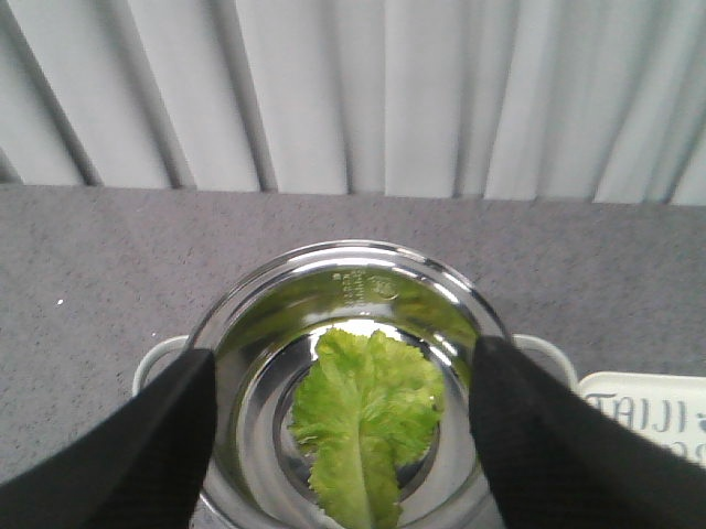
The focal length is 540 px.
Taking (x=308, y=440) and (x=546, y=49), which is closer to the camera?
(x=308, y=440)

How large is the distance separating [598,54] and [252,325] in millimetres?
419

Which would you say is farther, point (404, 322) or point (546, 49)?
point (546, 49)

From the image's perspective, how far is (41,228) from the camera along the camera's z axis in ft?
2.323

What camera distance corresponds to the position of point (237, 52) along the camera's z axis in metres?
0.598

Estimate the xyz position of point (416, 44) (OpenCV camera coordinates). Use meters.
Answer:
(0.074, -0.193, 0.535)

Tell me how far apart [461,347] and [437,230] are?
248mm

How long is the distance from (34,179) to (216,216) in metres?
0.298

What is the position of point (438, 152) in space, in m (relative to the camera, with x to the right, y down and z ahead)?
(0.114, -0.103, 0.633)

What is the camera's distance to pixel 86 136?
70.5 centimetres

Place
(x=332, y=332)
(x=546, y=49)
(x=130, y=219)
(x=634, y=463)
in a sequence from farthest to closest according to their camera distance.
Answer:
(x=130, y=219) > (x=546, y=49) > (x=332, y=332) > (x=634, y=463)

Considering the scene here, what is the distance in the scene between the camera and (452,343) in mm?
420

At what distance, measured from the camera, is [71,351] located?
57.2 centimetres

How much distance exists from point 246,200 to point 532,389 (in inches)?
25.05

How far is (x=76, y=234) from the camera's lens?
69.4 centimetres

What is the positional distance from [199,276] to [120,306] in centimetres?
9.0

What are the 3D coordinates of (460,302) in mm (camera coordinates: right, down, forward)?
(88, 45, 399)

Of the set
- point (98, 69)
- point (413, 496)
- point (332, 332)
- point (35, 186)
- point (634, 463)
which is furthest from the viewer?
point (35, 186)

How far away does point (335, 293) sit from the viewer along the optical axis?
1.481 feet

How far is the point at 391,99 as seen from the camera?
57.6 cm

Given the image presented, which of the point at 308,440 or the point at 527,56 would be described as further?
the point at 527,56

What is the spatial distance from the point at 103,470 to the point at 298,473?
14.06 inches

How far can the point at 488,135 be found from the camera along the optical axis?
618mm
